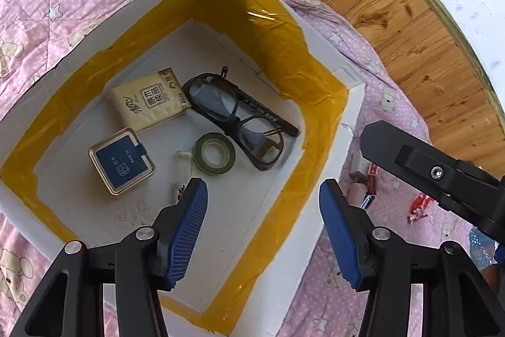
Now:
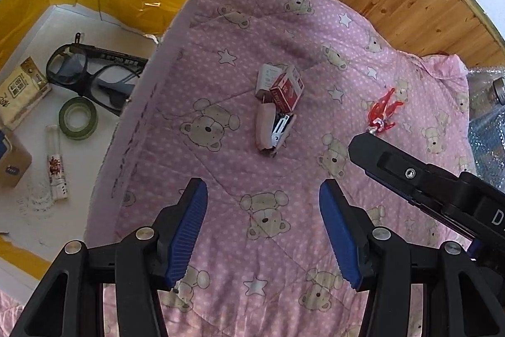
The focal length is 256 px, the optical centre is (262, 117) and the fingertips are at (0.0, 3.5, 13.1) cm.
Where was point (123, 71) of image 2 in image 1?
[266, 125]
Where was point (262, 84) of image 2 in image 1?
[359, 167]
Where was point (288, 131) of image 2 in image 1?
[368, 208]
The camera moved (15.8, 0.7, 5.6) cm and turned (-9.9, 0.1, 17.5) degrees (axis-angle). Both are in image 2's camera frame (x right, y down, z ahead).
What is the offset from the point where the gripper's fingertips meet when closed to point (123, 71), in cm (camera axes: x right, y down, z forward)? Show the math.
Match in image 1: (266, 125)
Lens distortion: too large to triangulate
Depth by eye ~ 26.1 cm
Right of the camera ~ -16.0 cm
Down from the camera ~ -5.3 cm
Offset = (right, down, depth) - fingertips = (-16.0, -5.3, 26.1) - (0.0, 3.5, 13.1) = (-16.0, -8.8, 13.0) cm
Between the fingers? no
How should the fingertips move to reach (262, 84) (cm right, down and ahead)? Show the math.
Match in image 1: (359, 167)
Lens distortion: too large to triangulate
Depth by eye ~ 32.6 cm
Right of the camera = (x - centre x) * depth / focal length = (262 - 262) * 32.6 / 256 = 0.0 cm
Down from the camera = (y - centre y) * depth / focal length = (84 - 117) * 32.6 / 256 = -4.2 cm
Offset = (right, down, depth) - fingertips = (0.0, -4.2, 32.6) - (0.0, 3.5, 13.1) = (0.0, -7.7, 19.5) cm
Between the fingers? no
